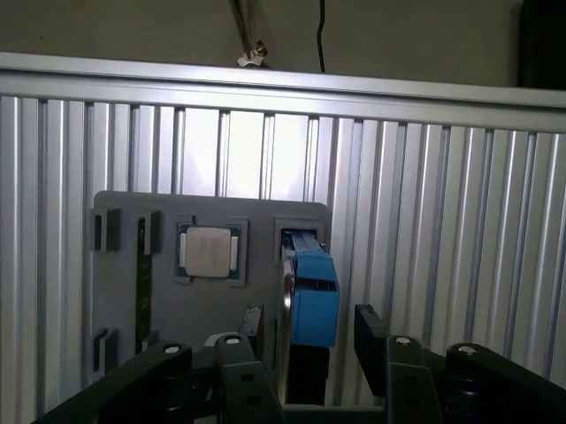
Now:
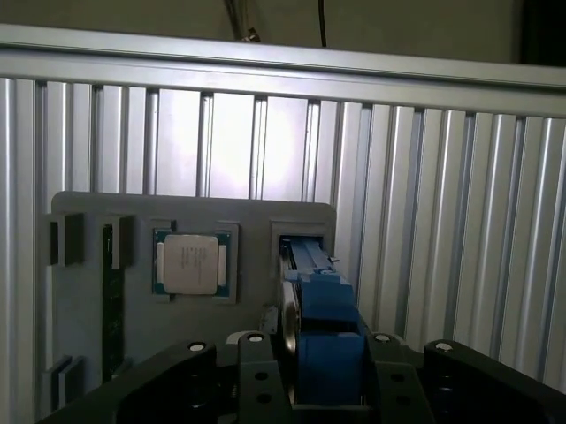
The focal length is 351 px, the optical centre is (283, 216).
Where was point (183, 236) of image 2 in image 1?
[202, 228]
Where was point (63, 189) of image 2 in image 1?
[105, 189]
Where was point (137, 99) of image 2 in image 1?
[167, 116]
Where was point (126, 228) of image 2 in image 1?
[155, 221]
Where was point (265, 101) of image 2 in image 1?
[273, 117]
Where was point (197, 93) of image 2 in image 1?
[216, 110]
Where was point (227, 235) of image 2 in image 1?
[238, 228]
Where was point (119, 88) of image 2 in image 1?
[152, 107]
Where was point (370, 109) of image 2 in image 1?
[361, 123]
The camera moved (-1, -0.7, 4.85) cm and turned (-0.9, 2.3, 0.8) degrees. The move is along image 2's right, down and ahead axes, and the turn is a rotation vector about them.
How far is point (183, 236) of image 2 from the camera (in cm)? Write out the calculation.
Match in image 1: (202, 228)
Lens distortion: small
Without the rotation = (202, 228) rotated by (0.9, -2.3, -0.8) degrees = (187, 224)
Shift in y = 224 − 236 = -12 px
Pixels from centre = 224 − 216 = 8 px
Depth = (focal length × move down − pixels from centre × move ahead) / shift = (351 × (-0.7) − 8 × 4.85) / (-12) = (-245.7 − 38.8) / (-12) = -284.5 / (-12) = 23.7 cm
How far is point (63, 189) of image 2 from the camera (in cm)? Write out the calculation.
Match in image 1: (105, 189)
Lens distortion: small
Without the rotation = (105, 189) rotated by (0.9, -2.3, -0.8) degrees = (86, 185)
Shift in x = 86 − 63 = 23 px
Pixels from centre = 86 − 283 = -197 px
Depth = (focal length × move right − pixels from centre × move ahead) / shift = (351 × (-1) − (-197) × 4.85) / 23 = (-351 − (-955.45)) / 23 = 604.45 / 23 = 26.3 cm
